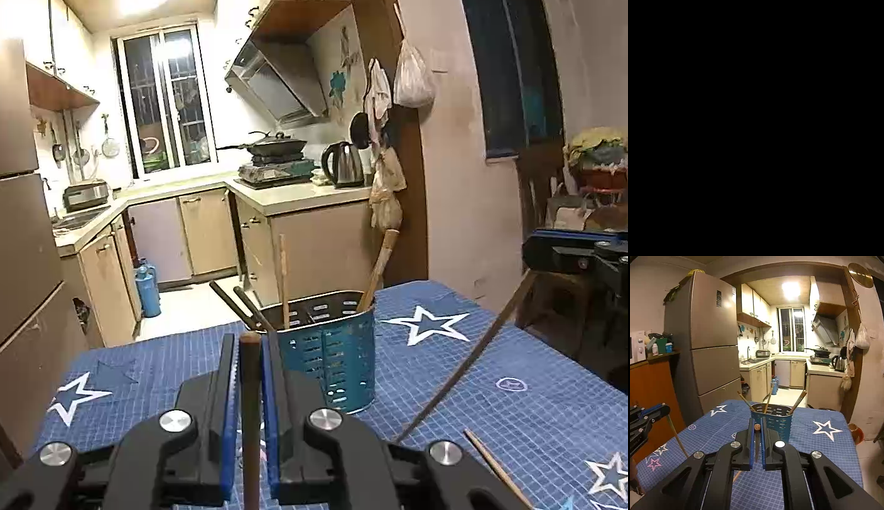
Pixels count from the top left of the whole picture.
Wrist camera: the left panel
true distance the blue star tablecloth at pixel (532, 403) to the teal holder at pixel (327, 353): 0.9 feet
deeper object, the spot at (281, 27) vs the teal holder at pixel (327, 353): the spot at (281, 27)
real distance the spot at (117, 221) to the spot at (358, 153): 5.0 feet
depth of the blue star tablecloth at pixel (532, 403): 1.4 feet
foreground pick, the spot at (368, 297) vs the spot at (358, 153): the spot at (368, 297)
